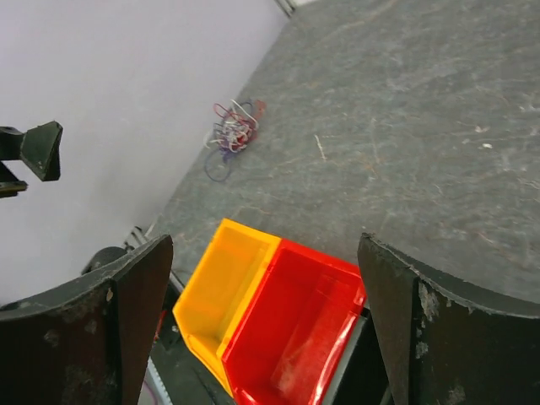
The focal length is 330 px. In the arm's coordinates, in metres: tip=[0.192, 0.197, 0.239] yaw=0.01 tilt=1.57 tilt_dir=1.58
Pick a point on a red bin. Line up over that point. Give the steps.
Red bin: pixel (282, 354)
Going straight down, the gripper lands at: (429, 349)
Offset right in the picture: about -0.160 m
Offset up in the picture: about 0.023 m
Picture right, in the arm's axes = (cos(yaw), sin(yaw)) = (cos(0.01), sin(0.01)) = (1.000, 0.010)
Picture up, in the arm's axes = (-sin(yaw), cos(yaw)) = (-0.010, 1.000)
Move = offset right * picture right + offset up * picture up = -0.160 * (1.000, 0.010) + 0.023 * (-0.010, 1.000) = (-0.160, 0.021) m
Target = tip + move = (0.192, 0.197) + (-0.160, 0.021) = (0.032, 0.218) m
Length of the move = sqrt((-0.160)^2 + 0.021^2) = 0.161 m
Lined up before moving (within 0.02 m)? 0.161 >= 0.02, so no
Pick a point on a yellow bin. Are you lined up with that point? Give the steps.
Yellow bin: pixel (208, 310)
Going straight down, the gripper lands at: (429, 349)
Offset right in the picture: about -0.259 m
Offset up in the picture: about 0.092 m
Picture right, in the arm's axes = (cos(yaw), sin(yaw)) = (cos(0.01), sin(0.01)) = (1.000, 0.010)
Picture up, in the arm's axes = (-sin(yaw), cos(yaw)) = (-0.010, 1.000)
Move = offset right * picture right + offset up * picture up = -0.259 * (1.000, 0.010) + 0.092 * (-0.010, 1.000) = (-0.260, 0.089) m
Target = tip + move = (0.192, 0.197) + (-0.260, 0.089) = (-0.068, 0.286) m
Length of the move = sqrt((-0.260)^2 + 0.089^2) = 0.275 m
Lined up (within 0.02 m)? 0.275 >= 0.02, so no
